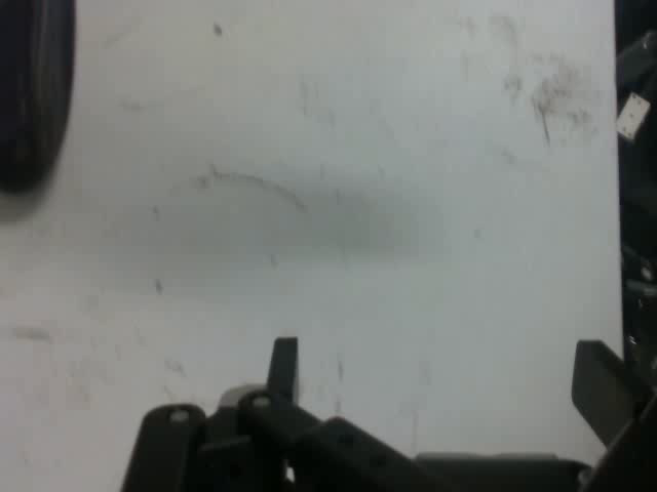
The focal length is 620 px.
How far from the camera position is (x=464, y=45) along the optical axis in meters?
0.31

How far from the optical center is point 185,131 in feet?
0.97

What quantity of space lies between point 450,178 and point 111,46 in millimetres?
173

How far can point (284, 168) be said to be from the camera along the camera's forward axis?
29.7 centimetres

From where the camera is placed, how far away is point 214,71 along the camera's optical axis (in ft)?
0.98

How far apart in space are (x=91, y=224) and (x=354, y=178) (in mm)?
124

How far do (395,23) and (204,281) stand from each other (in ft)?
0.51

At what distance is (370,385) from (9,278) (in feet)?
0.56

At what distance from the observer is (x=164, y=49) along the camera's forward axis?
296 millimetres

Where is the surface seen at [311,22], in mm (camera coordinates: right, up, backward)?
(-9, 109, -303)

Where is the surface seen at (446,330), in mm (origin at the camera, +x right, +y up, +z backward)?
(56, -41, -301)

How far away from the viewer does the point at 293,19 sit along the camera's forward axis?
30.2 cm

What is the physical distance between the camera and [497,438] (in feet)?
0.98

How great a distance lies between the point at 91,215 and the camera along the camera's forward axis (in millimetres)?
289

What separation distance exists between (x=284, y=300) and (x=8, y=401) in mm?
131

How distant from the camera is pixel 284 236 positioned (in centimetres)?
29.5

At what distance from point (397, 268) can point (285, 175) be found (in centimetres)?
7.0

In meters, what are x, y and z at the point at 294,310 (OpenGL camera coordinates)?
(-0.017, -0.031, -0.294)
